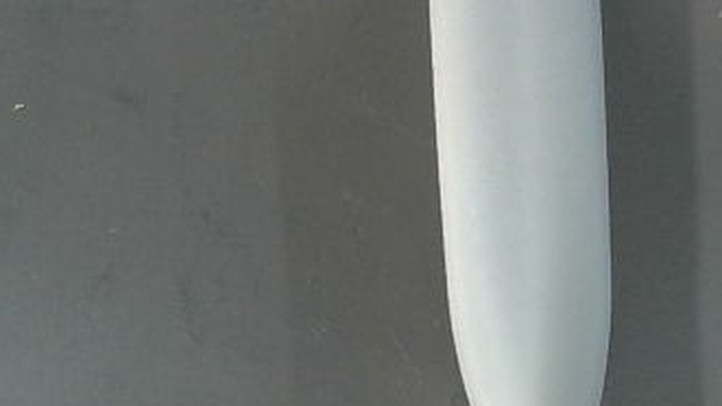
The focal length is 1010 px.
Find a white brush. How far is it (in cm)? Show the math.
Location: (526, 190)
Edges: (447, 299), (610, 292)
Span in the image = sqrt((610 - 447)**2 + (299 - 292)**2) = 163 px
True span ~ 3.8 cm
Depth = focal length * true span / span in the image = 1010 * 3.8 / 163 = 23.5 cm
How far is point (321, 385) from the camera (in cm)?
27.9
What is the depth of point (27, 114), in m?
0.272
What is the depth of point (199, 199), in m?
0.275
